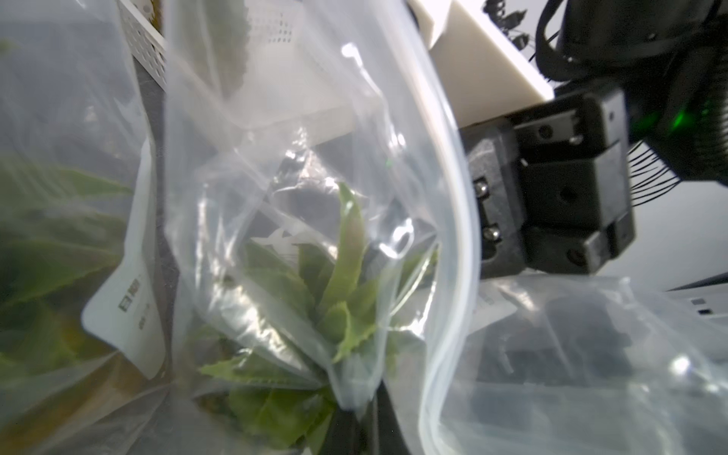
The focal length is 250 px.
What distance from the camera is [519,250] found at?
120 mm

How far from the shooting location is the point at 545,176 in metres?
0.11

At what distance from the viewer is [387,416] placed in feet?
0.22

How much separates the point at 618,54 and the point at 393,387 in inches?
6.98

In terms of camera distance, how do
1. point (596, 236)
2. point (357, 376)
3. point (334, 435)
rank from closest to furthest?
point (334, 435)
point (357, 376)
point (596, 236)

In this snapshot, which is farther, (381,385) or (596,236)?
(596,236)

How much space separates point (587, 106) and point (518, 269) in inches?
2.66

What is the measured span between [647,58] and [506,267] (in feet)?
0.37

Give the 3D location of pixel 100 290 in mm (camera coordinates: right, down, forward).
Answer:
(-80, 17, 78)

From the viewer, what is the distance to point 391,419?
66 mm

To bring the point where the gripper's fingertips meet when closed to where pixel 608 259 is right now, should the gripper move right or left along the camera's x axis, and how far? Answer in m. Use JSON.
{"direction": "right", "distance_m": 0.104}

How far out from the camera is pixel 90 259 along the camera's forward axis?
8.2 cm

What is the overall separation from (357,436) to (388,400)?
1.3cm

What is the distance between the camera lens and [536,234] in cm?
11.5

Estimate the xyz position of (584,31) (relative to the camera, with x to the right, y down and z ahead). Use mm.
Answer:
(111, -93, 127)

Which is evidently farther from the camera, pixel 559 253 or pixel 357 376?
pixel 559 253

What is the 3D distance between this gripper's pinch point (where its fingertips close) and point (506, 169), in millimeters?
98

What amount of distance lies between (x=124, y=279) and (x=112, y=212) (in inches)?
0.93

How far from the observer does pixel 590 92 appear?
92 mm

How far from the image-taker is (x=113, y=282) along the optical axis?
8.2 centimetres

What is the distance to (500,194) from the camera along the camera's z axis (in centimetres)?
11.1

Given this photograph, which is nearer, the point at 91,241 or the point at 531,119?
the point at 91,241

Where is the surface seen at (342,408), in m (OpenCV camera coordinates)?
(-0.005, 0.046, 0.070)

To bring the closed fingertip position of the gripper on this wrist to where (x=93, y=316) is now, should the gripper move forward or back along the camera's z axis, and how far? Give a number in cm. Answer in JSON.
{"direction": "back", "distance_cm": 2.0}

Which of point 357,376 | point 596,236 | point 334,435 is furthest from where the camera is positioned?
point 596,236

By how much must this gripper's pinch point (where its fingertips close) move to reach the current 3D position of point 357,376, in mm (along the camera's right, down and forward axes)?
(-2, -6, -14)
